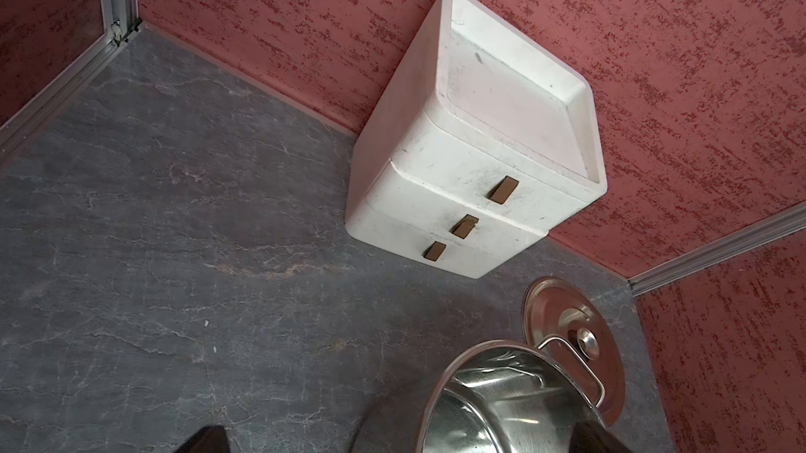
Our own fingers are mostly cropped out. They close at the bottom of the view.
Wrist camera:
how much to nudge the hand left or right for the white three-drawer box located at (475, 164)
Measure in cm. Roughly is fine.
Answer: Right by 9 cm
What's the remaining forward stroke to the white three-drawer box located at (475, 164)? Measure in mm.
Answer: Around 344 mm
